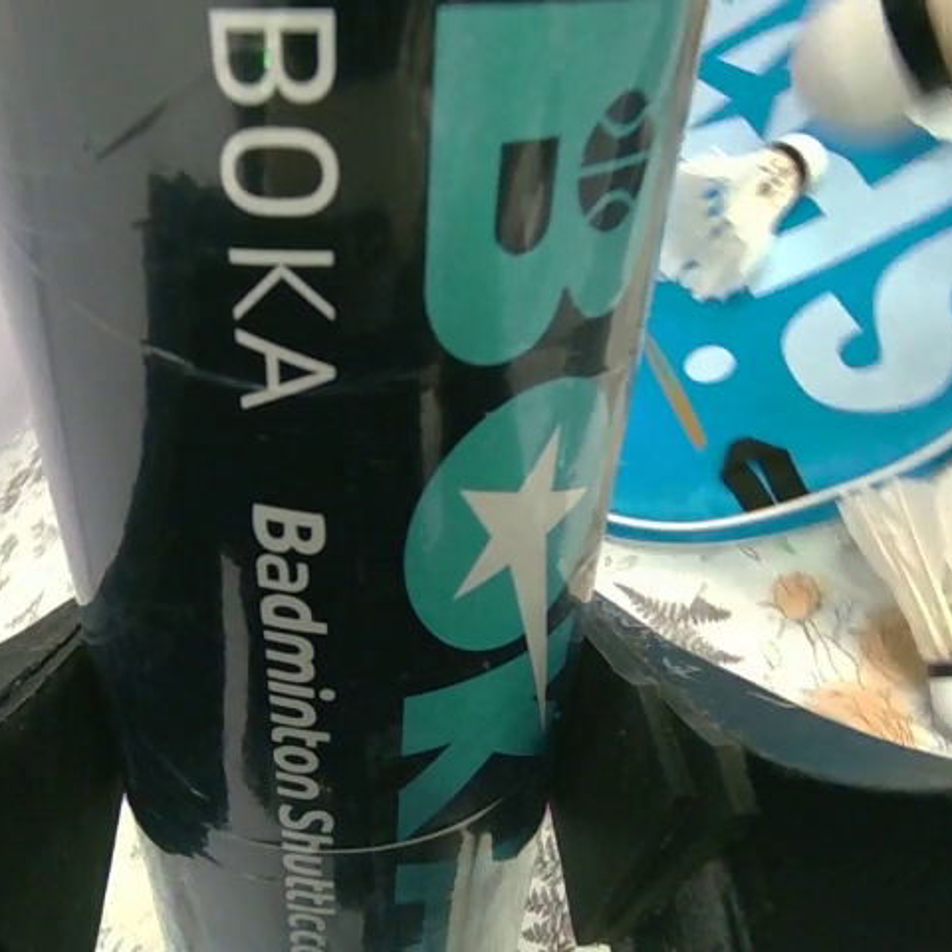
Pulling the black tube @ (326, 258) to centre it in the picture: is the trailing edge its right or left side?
left
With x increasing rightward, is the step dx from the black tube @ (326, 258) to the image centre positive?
yes
